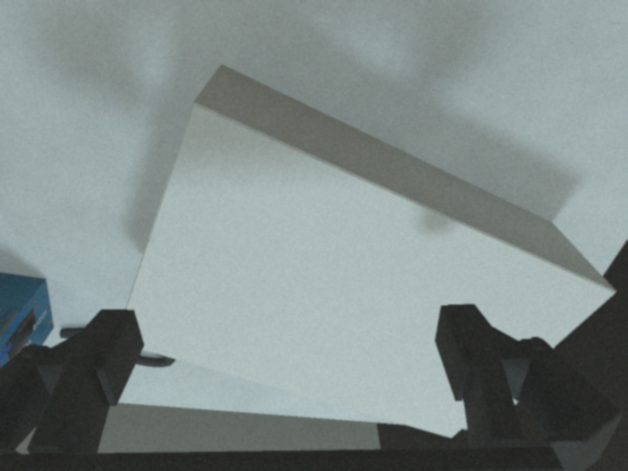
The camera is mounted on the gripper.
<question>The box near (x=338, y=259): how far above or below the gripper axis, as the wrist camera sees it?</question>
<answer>0.2 centimeters up</answer>
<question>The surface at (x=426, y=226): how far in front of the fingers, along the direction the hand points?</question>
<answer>roughly 3.8 centimeters</answer>
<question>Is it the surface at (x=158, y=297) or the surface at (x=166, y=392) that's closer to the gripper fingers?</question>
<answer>the surface at (x=158, y=297)</answer>
